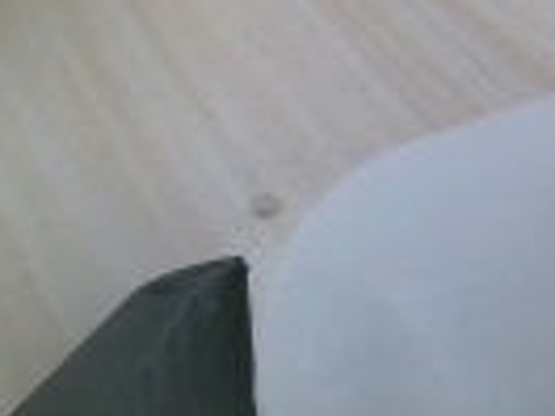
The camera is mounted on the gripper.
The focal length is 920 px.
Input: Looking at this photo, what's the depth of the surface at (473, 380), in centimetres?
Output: 14.1 centimetres
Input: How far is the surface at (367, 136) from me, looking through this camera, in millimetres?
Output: 194 millimetres
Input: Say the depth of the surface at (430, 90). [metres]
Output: 0.201 metres
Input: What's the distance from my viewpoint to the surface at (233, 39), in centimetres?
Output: 21.9 centimetres
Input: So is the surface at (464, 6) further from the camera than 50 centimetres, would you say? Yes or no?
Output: no
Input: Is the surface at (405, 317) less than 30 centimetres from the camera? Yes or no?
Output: yes
